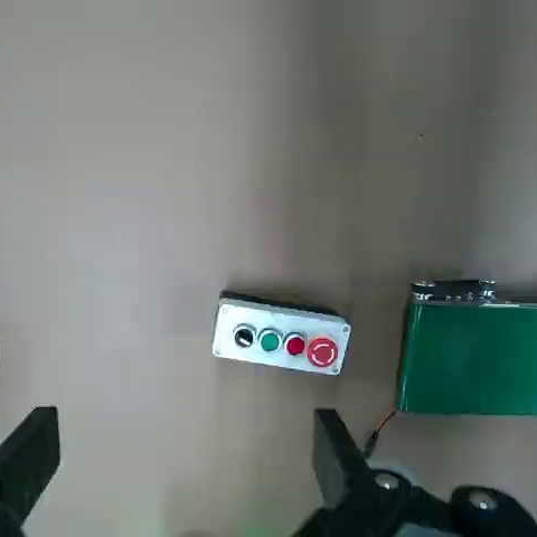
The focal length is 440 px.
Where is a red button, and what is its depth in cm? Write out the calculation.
Pixel: (323, 351)
Opposite edges: (308, 351), (338, 351)
Span in the image = 338 − 308 = 30 px
True span ≈ 3.8 cm
Distance = focal length × true span / span in the image = 440 × 3.8 / 30 = 55.7 cm
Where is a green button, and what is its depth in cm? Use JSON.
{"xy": [269, 338], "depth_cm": 54.8}
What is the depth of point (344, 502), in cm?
9.2
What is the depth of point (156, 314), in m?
0.621
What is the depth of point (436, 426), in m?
0.657
